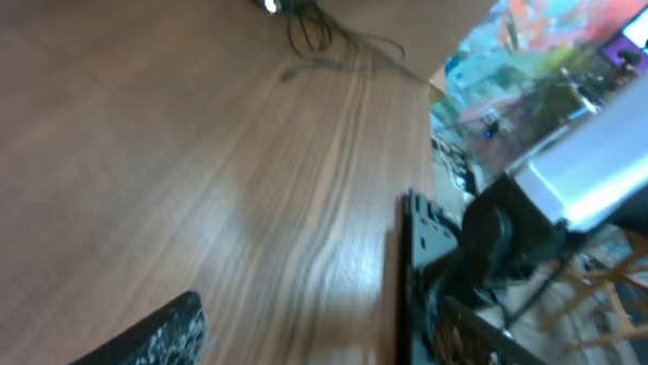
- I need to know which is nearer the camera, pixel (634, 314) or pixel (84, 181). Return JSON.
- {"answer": "pixel (84, 181)"}
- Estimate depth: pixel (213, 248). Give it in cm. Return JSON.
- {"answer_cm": 29.3}
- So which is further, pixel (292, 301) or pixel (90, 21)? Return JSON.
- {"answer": "pixel (90, 21)"}
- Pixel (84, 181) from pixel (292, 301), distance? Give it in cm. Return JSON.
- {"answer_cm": 19.2}
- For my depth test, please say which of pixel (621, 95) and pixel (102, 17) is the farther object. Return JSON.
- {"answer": "pixel (102, 17)"}
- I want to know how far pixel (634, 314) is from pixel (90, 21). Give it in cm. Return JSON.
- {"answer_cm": 278.8}
